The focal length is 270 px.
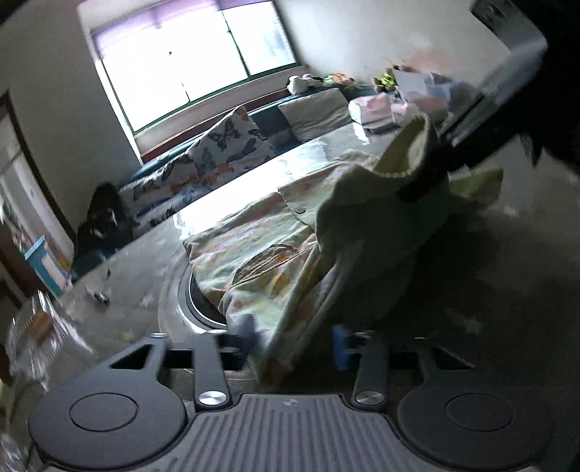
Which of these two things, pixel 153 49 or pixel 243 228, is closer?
pixel 243 228

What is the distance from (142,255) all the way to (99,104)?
187.1 centimetres

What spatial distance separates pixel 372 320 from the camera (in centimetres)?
17.9

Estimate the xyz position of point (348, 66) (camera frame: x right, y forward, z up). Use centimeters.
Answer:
(55.1, 211.7, 183.4)

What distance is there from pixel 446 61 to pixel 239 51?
2.125 m

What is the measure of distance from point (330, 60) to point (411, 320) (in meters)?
2.937

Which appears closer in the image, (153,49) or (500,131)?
(500,131)

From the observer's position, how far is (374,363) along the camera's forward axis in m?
0.077

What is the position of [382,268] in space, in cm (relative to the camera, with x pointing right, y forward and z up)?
(6.4, 18.3, -0.9)

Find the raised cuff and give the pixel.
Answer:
(402,155)

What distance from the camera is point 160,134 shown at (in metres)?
2.181

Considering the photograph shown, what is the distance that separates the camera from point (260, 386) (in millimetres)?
170

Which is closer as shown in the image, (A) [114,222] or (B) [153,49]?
(A) [114,222]

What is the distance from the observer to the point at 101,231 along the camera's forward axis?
1204mm

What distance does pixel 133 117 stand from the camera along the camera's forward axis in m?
2.102

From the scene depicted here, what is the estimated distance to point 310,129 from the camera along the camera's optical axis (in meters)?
1.952

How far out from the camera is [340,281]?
16.9 cm

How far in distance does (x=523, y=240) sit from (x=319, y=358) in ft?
0.699
